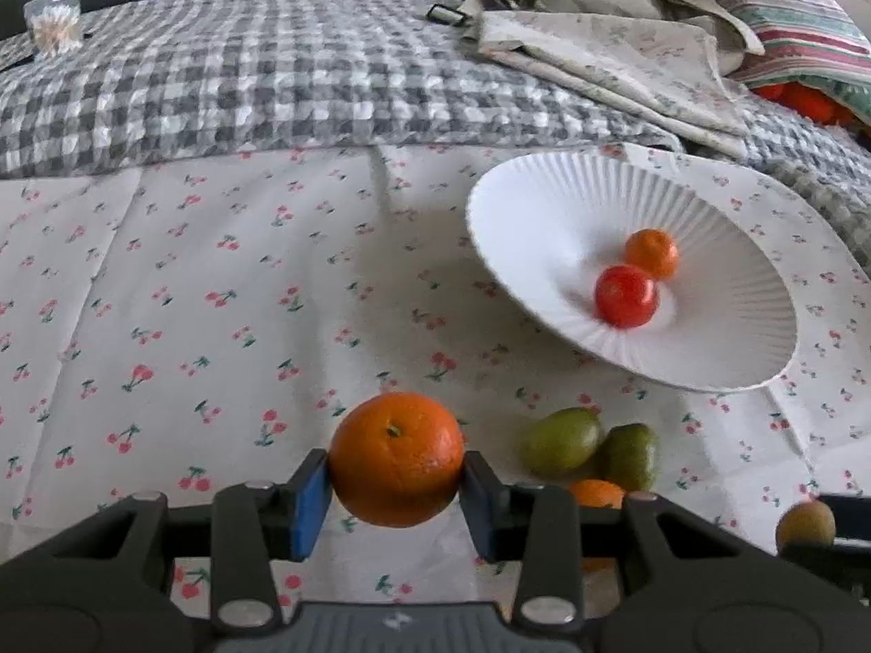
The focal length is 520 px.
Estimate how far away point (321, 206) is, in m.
0.34
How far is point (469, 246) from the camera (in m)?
0.31
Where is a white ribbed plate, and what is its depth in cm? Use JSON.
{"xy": [550, 220], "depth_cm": 31.1}
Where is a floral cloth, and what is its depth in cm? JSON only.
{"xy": [174, 329], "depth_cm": 25.9}
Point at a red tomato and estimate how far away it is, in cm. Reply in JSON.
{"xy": [628, 298], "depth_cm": 25.3}
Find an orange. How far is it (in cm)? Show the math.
Pixel: (397, 451)
Endpoints: (328, 459), (462, 459)
Size in the image = 462 - 328 = 134 px
Real size ≈ 3.5 cm
Distance from the camera = focal length · real size / size in the image = 520 · 3.5 / 134 = 13.6 cm
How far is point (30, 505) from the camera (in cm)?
18.1
